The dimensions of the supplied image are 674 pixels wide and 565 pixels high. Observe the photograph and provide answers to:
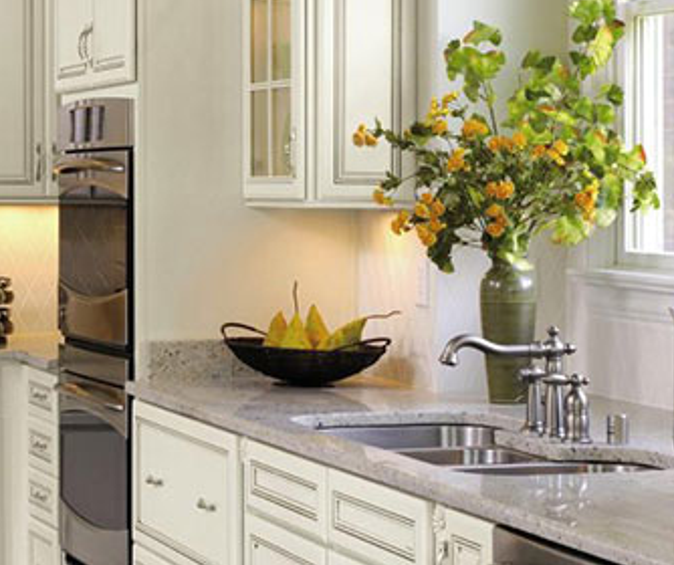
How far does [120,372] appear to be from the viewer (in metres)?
5.30

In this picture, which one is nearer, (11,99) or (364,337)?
(364,337)

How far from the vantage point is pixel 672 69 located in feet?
14.7

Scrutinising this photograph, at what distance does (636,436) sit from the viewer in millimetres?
3860

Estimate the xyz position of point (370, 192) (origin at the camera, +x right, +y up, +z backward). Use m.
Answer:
(0.08, 0.21, -4.77)

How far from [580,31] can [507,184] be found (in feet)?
1.26

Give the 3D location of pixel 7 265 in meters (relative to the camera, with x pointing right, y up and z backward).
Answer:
(-1.10, 0.06, -6.76)

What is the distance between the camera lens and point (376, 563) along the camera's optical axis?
3.61m

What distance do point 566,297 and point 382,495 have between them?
4.33 feet

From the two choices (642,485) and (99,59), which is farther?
(99,59)

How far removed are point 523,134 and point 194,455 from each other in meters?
1.07

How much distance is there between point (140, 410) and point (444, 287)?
0.85 metres

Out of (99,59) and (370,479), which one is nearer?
(370,479)

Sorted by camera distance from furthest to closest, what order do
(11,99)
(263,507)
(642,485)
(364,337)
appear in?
(11,99) → (364,337) → (263,507) → (642,485)

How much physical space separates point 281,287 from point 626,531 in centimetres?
259

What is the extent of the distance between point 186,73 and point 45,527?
153 centimetres

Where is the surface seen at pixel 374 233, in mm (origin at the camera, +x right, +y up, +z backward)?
(97, 128, -5277)

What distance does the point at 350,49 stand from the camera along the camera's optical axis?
4.75 m

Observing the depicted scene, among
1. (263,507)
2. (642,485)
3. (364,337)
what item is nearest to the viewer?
(642,485)

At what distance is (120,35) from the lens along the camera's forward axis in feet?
17.4

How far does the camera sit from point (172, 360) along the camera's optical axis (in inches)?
206

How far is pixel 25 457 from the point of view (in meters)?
6.13

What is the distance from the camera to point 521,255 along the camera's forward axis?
4.43 metres
